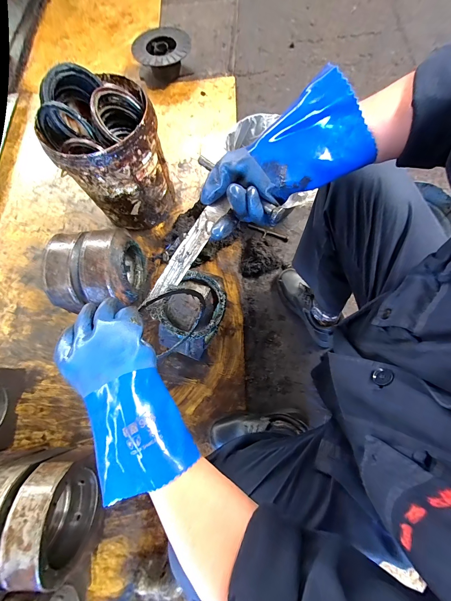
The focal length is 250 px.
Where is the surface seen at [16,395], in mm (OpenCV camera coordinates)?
(-620, 281, 750)

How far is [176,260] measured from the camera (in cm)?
36.9

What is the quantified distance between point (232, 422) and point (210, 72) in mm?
1420

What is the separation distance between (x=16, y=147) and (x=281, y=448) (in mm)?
1434

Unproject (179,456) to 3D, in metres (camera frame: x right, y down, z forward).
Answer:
(-0.048, 0.165, 0.268)

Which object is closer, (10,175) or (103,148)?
(103,148)

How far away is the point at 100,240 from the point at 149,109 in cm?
35.0

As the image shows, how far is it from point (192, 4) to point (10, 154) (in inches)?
44.74

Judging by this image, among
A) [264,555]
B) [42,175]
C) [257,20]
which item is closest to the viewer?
[264,555]

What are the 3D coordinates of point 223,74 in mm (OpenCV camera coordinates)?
(-8, -999, 1116)

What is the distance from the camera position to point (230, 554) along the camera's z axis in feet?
0.737

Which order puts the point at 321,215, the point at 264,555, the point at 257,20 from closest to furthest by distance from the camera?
the point at 264,555
the point at 321,215
the point at 257,20

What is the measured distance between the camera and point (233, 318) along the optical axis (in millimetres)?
793

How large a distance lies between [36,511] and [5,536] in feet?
0.185

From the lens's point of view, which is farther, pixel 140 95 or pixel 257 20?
pixel 257 20

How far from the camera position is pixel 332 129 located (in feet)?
0.861

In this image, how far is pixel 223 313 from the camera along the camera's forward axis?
57.4cm

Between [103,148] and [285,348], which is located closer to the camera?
[103,148]

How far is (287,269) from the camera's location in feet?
2.607

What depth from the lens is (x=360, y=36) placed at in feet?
3.794

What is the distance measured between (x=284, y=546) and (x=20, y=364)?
0.875 metres

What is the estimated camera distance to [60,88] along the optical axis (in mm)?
630

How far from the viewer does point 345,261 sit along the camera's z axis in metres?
0.486
